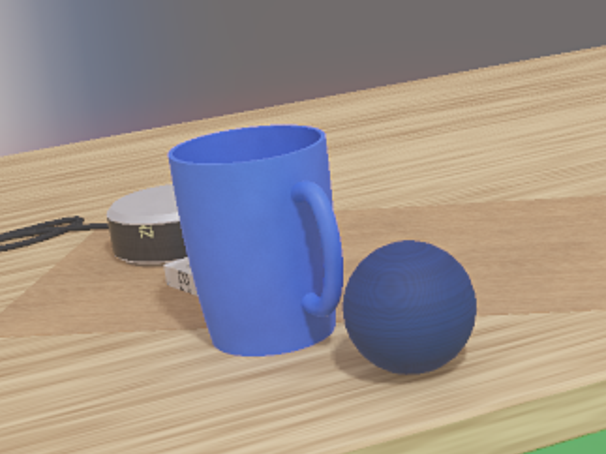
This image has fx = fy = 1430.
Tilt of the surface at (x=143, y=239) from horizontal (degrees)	90
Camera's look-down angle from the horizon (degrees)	16
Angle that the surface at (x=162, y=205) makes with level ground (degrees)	1
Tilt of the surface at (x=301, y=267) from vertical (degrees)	5
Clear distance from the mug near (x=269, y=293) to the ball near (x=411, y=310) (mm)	8
